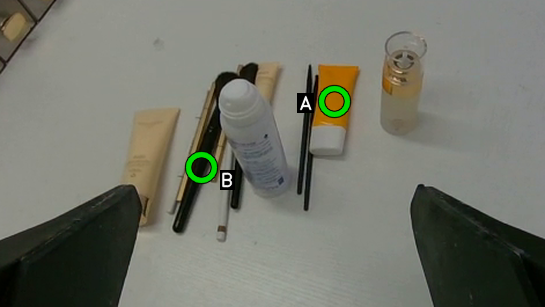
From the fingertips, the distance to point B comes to 33.5 cm.
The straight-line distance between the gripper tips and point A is 34.3 cm.
